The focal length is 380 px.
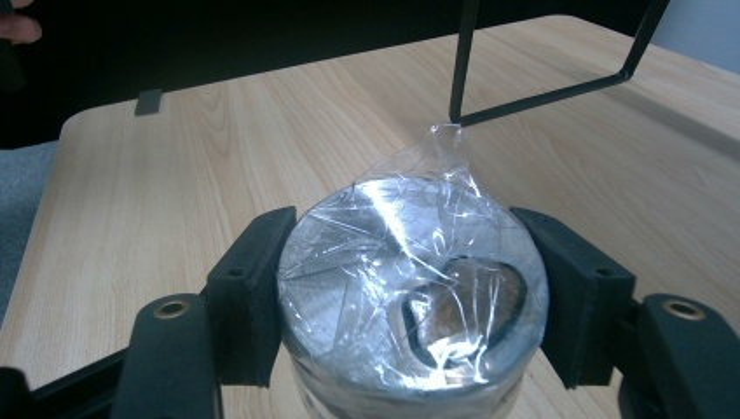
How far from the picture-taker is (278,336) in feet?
0.27

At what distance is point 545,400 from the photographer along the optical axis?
189mm

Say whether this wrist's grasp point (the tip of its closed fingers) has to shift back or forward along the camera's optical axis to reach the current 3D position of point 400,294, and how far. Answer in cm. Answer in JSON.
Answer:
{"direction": "back", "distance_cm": 3.8}

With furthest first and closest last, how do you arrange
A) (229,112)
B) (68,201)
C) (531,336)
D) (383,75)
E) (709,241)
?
(383,75), (229,112), (68,201), (709,241), (531,336)

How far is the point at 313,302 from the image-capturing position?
0.246 feet

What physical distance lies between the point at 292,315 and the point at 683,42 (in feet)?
5.82

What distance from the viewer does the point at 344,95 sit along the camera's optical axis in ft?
1.39

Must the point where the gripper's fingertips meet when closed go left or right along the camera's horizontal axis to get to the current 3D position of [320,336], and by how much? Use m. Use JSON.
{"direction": "left", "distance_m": 0.018}

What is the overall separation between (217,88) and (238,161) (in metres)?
0.16

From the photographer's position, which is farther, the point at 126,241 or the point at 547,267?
the point at 126,241

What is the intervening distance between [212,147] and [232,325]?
319 millimetres

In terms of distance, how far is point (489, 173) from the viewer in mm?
315

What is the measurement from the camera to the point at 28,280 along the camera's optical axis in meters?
0.25

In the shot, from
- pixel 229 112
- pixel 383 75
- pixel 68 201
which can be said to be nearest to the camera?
pixel 68 201

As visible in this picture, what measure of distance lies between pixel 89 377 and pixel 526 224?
9.2cm

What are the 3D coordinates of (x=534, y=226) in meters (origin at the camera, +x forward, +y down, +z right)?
(0.090, 0.003, 0.040)

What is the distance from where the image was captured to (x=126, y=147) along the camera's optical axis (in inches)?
14.06

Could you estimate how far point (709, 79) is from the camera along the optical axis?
425 mm

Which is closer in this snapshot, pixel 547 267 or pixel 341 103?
pixel 547 267

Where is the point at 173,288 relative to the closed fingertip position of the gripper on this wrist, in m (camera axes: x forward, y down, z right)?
(0.128, 0.041, -0.133)

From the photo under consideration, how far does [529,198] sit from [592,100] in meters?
0.19

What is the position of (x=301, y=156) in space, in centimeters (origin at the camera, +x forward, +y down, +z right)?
(34.3, -5.0, -6.1)

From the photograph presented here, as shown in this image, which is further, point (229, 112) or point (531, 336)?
point (229, 112)

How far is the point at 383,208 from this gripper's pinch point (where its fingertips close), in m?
0.03

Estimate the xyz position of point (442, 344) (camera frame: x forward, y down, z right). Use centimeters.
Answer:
(6.8, 2.4, 1.3)

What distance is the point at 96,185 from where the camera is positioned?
12.42 inches

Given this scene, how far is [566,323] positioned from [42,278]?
1.004 ft
